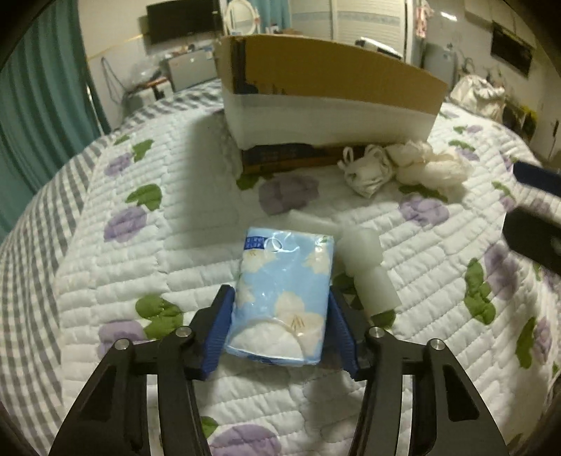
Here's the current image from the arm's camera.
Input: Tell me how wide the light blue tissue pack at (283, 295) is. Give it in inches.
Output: 1.8 in
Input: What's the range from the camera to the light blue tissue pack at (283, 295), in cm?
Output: 10.3 cm
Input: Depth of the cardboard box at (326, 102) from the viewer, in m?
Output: 0.129 m
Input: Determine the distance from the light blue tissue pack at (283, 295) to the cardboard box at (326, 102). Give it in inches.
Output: 5.1 in
